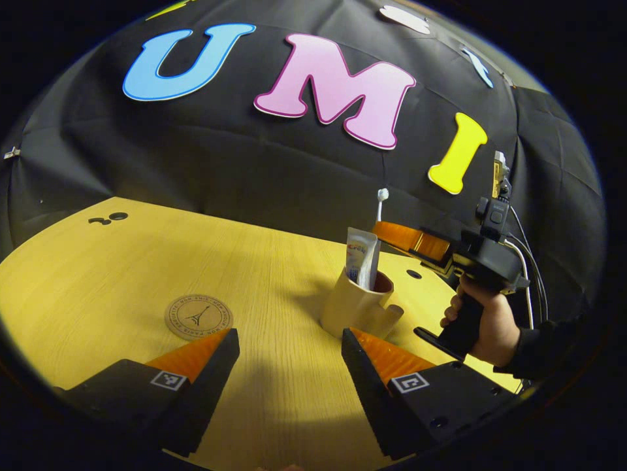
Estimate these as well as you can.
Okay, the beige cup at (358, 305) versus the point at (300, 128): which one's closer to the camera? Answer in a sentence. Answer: Checking the beige cup at (358, 305) against the point at (300, 128), the one with less depth is the beige cup at (358, 305).
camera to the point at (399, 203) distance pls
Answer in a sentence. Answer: Judging by eye, the point at (399, 203) is 56.4 centimetres from the camera.
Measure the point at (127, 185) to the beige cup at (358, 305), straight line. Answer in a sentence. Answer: From the point at (127, 185) to the beige cup at (358, 305) it is 65.6 centimetres.
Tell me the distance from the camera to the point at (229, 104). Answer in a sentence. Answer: The point at (229, 104) has a depth from the camera of 34.9 centimetres.
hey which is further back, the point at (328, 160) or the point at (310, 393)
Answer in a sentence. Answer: Of the point at (328, 160) and the point at (310, 393), the one farther from the camera is the point at (328, 160).
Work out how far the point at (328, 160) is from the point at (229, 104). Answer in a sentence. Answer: Measured in 3D, the distance from the point at (328, 160) to the point at (229, 104) is 27.8 centimetres.
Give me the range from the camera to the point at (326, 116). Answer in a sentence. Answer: The picture puts the point at (326, 116) at a depth of 40.7 centimetres.
